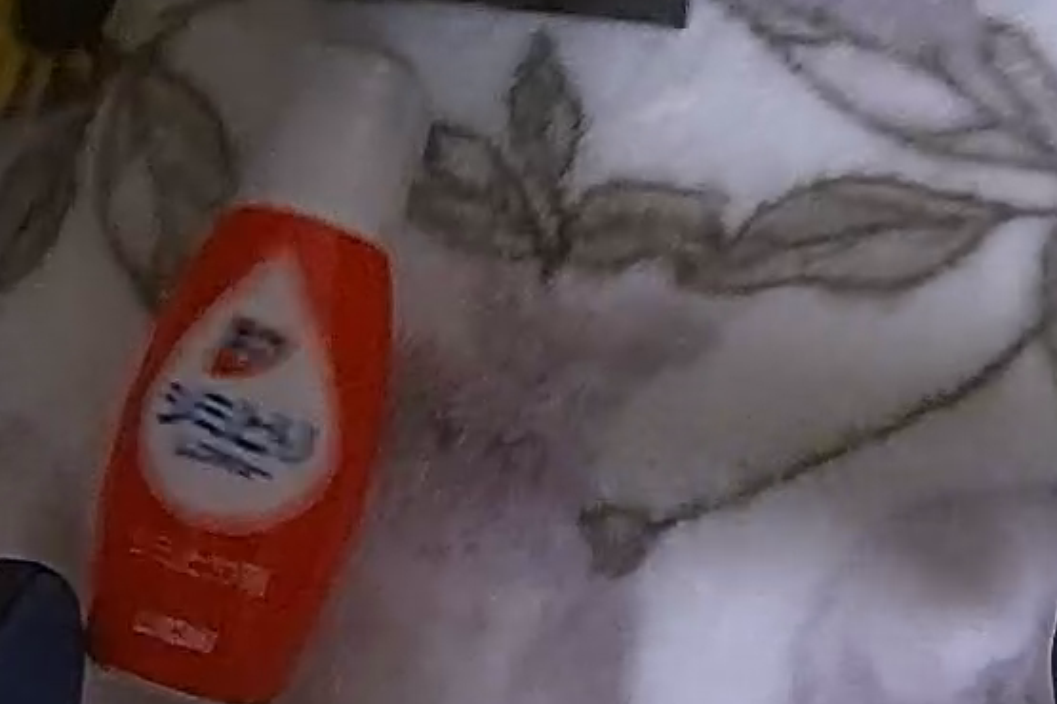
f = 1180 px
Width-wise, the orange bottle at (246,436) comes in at 1.0 in.
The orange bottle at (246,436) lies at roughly 4.5 in from the camera.
